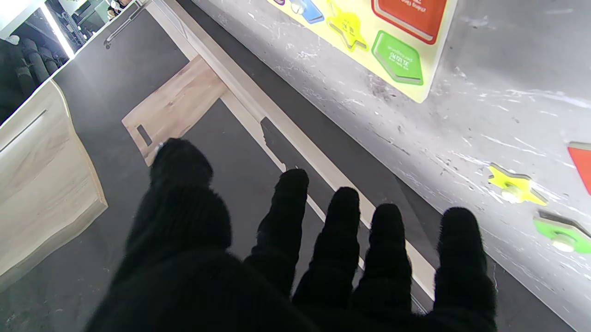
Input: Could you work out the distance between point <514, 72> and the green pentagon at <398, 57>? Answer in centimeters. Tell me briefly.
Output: Around 7.4 cm.
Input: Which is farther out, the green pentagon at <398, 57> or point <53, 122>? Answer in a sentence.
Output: Point <53, 122> is the more distant one.
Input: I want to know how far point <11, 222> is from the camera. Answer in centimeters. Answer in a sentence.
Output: Point <11, 222> sits about 60.6 cm away.
